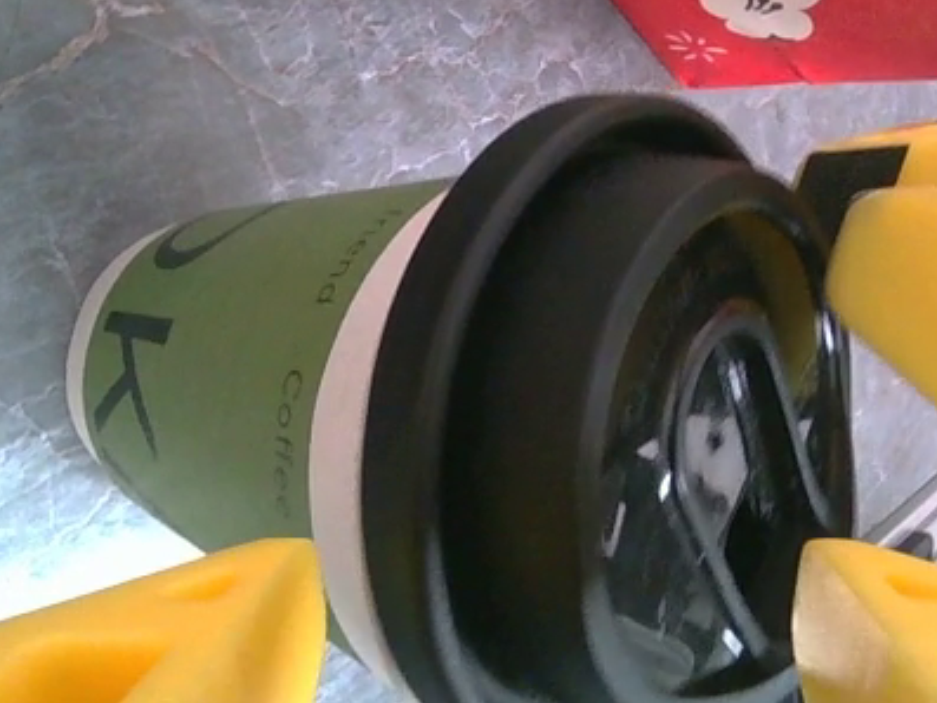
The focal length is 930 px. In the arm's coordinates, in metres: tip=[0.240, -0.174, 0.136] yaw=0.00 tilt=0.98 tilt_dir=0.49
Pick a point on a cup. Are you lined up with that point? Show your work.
Cup: pixel (239, 378)
Where the gripper would land if lowered straight down: (256, 487)
Gap right in the picture ≈ -0.002 m
Gap up in the picture ≈ 0.015 m
Picture right, in the arm's axes = (cos(yaw), sin(yaw)) = (cos(0.00), sin(0.00)) = (1.000, 0.000)
Picture up, in the arm's axes = (-sin(yaw), cos(yaw)) = (0.000, 1.000)
Move = gap right × picture right + gap up × picture up = -0.002 × (1.000, 0.000) + 0.015 × (0.000, 1.000) = (-0.002, 0.015) m
Target = tip + move = (0.240, -0.174) + (-0.002, 0.015) = (0.238, -0.159) m
Length of the move = √((-0.002)² + 0.015²) = 0.015 m
Lined up (within 0.02 m)? 0.015 < 0.02, so yes
